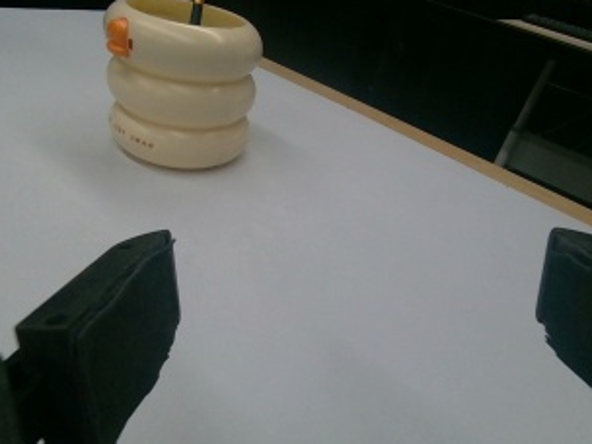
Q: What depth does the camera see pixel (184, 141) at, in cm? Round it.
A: Roughly 30 cm.
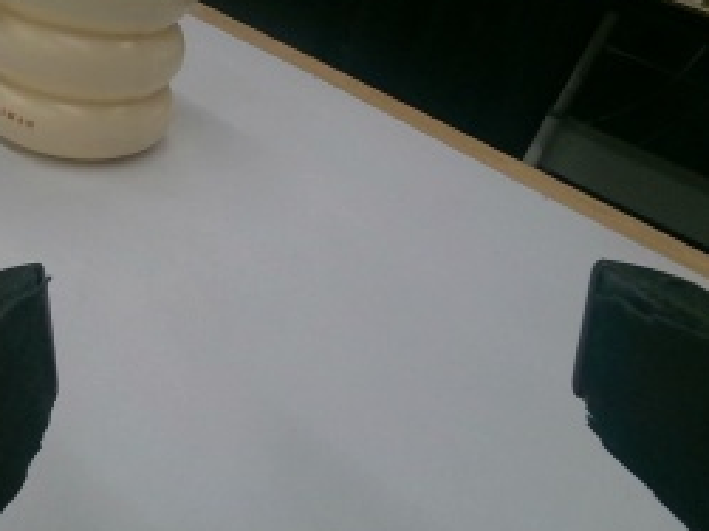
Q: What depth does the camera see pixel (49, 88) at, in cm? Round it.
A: Roughly 26 cm.
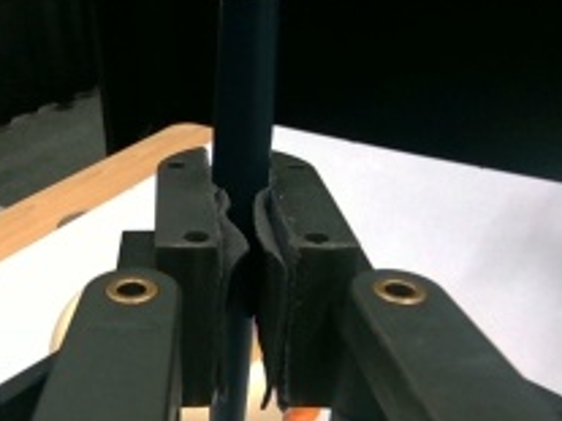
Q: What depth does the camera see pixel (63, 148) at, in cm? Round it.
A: Roughly 225 cm.
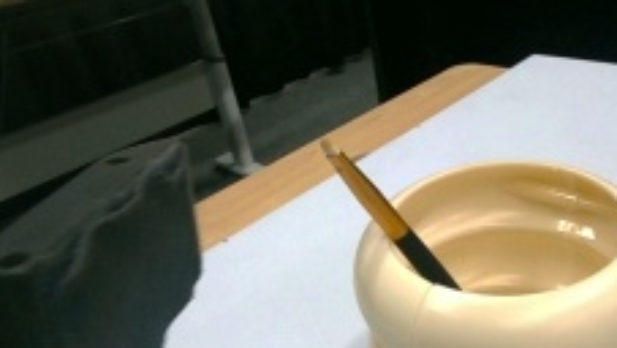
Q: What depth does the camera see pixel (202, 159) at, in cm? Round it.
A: Roughly 220 cm.
